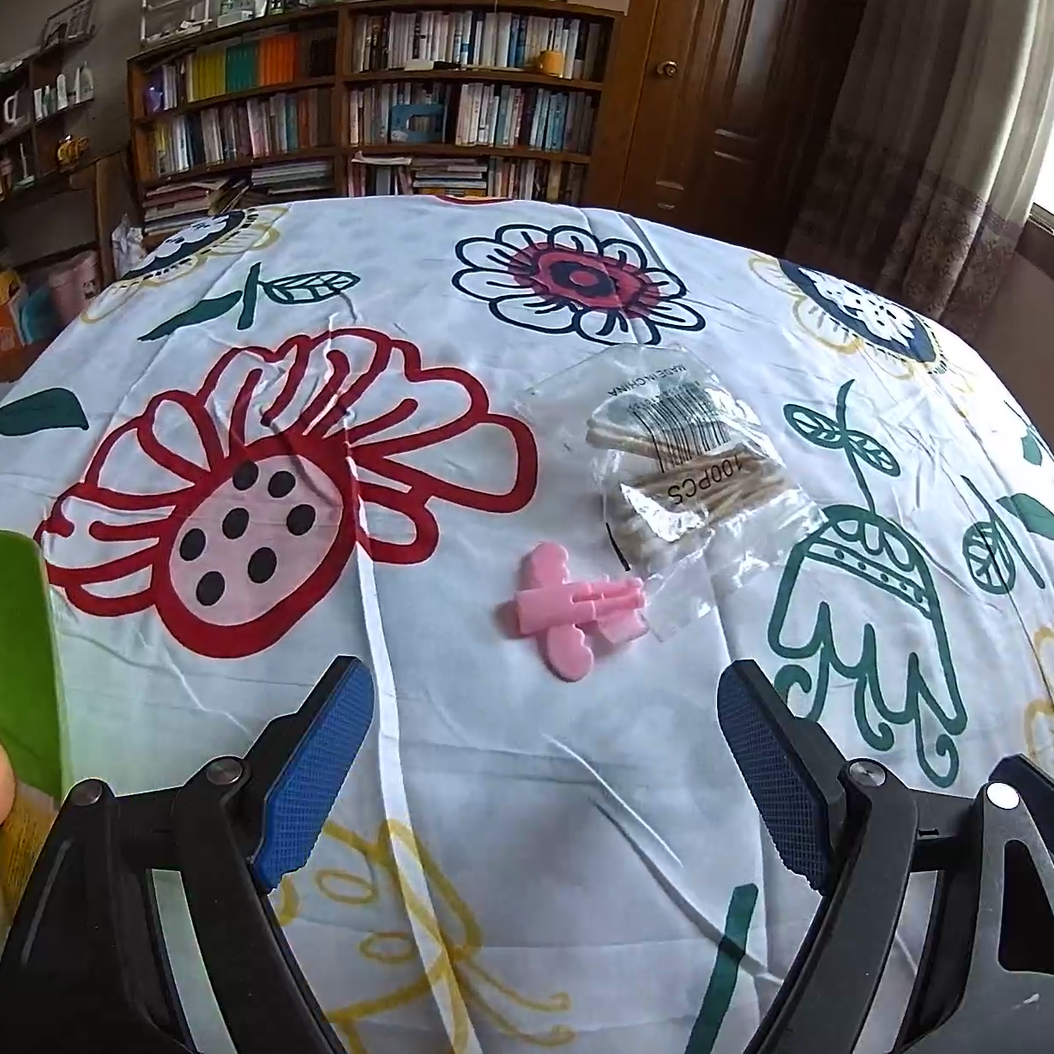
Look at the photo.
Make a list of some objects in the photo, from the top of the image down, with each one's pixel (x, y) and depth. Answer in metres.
clear plastic bag: [698, 501]; 0.181 m
pink plastic toy: [551, 607]; 0.155 m

